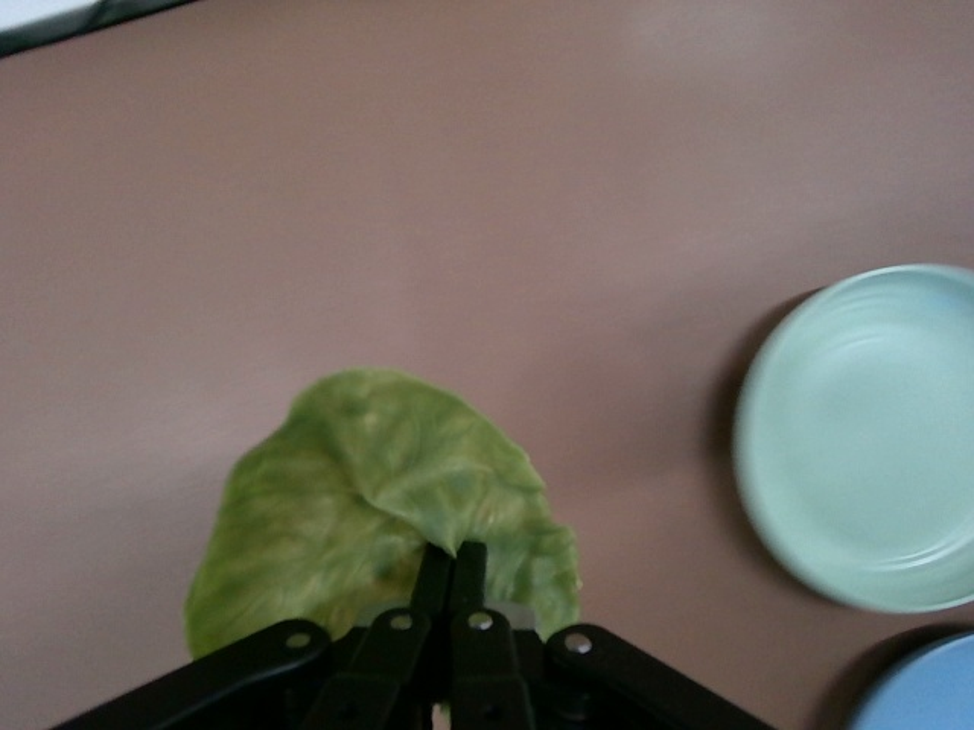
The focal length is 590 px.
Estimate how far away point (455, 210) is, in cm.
35.5
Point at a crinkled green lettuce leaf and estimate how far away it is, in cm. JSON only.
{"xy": [381, 467], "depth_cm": 15.0}
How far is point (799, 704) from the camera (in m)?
0.355
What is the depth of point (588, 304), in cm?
35.6
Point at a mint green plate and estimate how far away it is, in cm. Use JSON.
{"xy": [854, 434], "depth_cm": 34.7}
